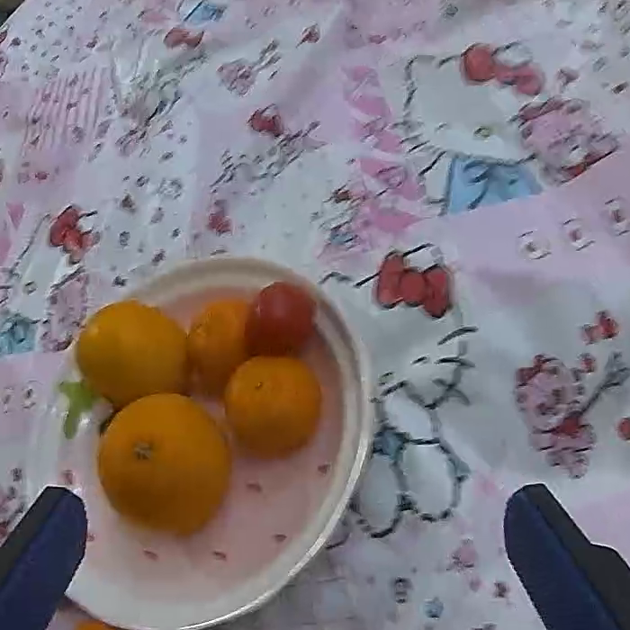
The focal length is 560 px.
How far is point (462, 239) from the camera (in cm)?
25.4
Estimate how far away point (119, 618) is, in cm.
21.7
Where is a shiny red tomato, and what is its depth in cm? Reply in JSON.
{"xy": [279, 323], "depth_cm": 24.8}
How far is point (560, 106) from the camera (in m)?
0.260
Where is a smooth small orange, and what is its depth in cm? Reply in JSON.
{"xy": [274, 396], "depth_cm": 23.9}
